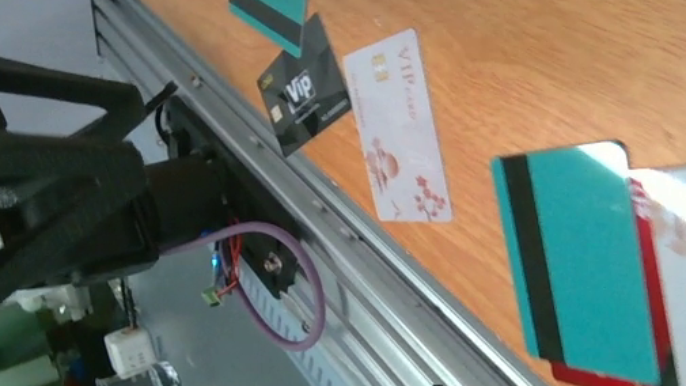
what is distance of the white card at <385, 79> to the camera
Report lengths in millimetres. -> 247
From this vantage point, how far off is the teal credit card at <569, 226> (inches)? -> 7.5
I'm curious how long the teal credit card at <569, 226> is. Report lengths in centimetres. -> 8.5
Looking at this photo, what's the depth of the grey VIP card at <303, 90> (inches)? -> 12.0
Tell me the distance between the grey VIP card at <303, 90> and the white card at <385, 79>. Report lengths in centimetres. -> 7.2
